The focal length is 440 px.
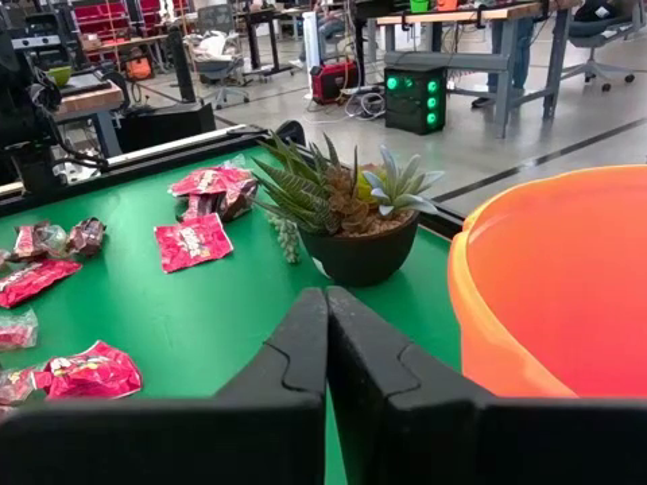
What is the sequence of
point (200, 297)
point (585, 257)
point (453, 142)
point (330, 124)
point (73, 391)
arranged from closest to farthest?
point (585, 257) < point (73, 391) < point (200, 297) < point (453, 142) < point (330, 124)

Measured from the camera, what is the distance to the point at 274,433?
0.03 m

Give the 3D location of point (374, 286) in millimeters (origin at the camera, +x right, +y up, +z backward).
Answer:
(41, -36, -371)

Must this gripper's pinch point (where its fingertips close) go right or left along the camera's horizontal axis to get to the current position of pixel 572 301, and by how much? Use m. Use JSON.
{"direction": "right", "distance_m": 0.116}

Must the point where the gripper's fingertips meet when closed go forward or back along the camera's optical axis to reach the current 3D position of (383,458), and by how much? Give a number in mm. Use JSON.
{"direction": "back", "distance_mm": 44}

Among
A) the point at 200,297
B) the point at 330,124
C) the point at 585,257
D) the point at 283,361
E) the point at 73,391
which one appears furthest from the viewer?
the point at 330,124

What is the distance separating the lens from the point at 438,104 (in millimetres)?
3469

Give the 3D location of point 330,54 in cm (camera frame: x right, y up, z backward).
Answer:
(7.5, 211.9, -495.4)

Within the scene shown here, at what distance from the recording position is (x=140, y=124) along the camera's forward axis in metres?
2.43

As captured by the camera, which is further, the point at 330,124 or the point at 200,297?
the point at 330,124

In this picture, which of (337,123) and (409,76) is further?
(337,123)

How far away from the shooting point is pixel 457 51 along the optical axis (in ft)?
11.57

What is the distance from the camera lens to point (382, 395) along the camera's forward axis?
64 millimetres

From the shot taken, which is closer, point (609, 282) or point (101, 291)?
point (609, 282)

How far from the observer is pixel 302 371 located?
0.07m

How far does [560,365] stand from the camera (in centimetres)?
22.5

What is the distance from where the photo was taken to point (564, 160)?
280.2 cm

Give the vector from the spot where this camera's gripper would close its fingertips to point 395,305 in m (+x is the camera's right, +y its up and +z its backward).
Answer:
(0.056, -0.031, -0.238)

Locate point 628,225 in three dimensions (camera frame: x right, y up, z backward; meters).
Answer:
(0.134, 0.007, -0.207)

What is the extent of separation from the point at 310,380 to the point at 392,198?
27.1 centimetres

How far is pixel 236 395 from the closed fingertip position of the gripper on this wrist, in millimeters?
54

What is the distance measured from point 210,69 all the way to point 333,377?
5480 mm

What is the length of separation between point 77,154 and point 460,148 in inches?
112.96

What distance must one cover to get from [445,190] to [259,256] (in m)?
2.29

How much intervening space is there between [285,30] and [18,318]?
22.538ft

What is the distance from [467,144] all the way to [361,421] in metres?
3.38

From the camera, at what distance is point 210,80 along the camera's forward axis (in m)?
5.41
